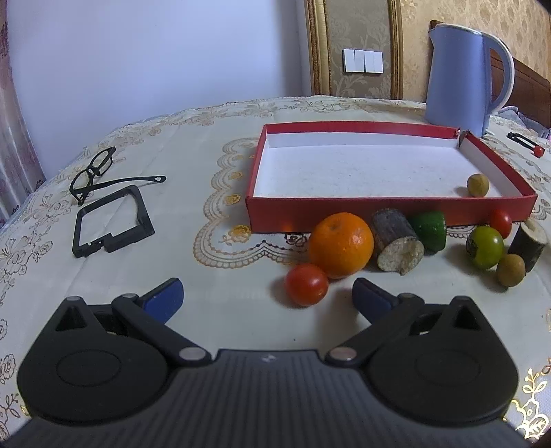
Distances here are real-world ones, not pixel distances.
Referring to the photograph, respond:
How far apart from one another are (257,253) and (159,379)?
0.146 metres

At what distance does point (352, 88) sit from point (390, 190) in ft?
2.598

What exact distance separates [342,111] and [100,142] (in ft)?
1.968

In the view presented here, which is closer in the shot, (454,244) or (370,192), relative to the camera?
(454,244)

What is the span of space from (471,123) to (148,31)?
39.86 inches

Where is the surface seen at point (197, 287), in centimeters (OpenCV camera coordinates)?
(-4.9, 4.8, 16.9)

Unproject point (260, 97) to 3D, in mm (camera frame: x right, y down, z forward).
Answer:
(-32, -457, 898)

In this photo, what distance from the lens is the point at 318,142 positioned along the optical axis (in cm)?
33.8

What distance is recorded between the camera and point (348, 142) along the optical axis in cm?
33.3

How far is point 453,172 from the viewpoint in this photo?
26.4 cm

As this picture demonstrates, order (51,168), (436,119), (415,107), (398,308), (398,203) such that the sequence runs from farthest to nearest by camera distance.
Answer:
(51,168), (415,107), (436,119), (398,203), (398,308)

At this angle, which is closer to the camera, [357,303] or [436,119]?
[357,303]

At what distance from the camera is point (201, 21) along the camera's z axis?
694mm

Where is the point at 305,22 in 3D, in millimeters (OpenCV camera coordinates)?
(129, -679, 697)

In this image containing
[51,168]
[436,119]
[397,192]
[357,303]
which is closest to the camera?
[357,303]

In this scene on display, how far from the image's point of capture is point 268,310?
5.93 inches

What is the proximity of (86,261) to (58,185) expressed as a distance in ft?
0.989

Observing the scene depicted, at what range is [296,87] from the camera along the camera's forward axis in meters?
0.903

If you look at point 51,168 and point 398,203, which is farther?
point 51,168

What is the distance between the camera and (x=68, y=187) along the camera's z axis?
1.134ft

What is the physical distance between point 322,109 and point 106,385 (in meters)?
0.568

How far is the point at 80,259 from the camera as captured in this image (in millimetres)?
199

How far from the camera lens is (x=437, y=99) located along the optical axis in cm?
40.2
